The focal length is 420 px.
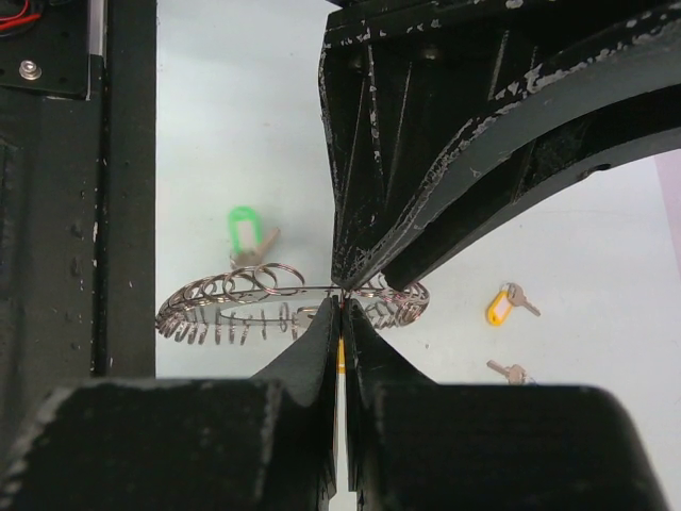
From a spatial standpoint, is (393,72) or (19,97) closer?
(393,72)

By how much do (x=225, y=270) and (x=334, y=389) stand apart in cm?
29.1

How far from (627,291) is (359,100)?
1.874ft

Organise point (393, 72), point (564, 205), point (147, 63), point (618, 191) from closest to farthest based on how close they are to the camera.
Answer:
point (393, 72), point (147, 63), point (564, 205), point (618, 191)

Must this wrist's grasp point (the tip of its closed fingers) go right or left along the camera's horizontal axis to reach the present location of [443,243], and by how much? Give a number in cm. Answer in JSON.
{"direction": "right", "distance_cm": 3.2}

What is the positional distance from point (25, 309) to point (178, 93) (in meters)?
0.213

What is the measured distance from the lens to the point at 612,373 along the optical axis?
510mm

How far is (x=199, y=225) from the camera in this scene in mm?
354

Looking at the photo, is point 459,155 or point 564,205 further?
point 564,205

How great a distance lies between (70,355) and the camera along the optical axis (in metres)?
0.299

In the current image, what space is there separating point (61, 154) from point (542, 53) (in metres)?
0.357

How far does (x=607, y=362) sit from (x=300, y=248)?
16.17 inches

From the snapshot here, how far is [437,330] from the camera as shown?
425mm

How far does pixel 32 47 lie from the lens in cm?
32.1

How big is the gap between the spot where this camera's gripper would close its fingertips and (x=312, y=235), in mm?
245

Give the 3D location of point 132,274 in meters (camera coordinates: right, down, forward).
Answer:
(-0.170, 0.013, 0.330)

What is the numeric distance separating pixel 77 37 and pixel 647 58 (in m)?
0.406

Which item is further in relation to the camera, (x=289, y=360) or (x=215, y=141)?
(x=215, y=141)

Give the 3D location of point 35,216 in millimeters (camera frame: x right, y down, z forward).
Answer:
(-230, -31, 306)

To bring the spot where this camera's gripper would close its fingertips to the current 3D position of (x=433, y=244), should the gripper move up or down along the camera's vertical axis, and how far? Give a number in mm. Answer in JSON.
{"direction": "up", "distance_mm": 21}

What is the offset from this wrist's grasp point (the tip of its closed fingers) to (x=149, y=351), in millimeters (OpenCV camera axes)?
(-152, 57, 175)

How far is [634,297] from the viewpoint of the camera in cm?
55.1

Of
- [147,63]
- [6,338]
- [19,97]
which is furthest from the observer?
[147,63]

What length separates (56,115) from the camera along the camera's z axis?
12.72 inches

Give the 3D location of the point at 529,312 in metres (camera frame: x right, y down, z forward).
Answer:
(0.212, 0.063, 0.477)

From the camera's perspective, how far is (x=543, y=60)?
0.075m

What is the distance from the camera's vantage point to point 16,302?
0.292 m
